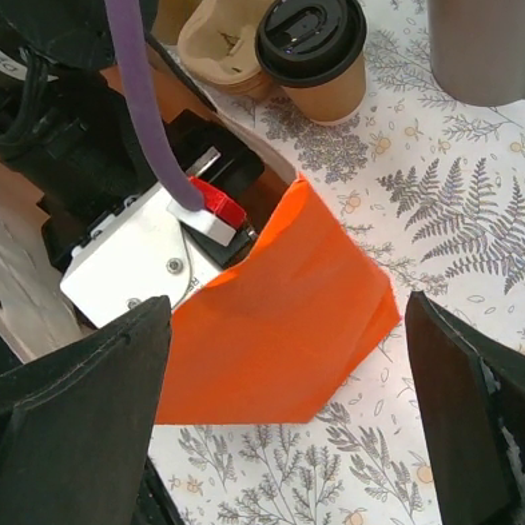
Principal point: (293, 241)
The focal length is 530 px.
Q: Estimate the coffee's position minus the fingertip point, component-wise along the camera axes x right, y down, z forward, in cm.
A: (1.6, -16.2, 24.1)
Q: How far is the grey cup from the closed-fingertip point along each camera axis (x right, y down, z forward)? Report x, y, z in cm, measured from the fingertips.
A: (13.6, -17.0, 20.0)
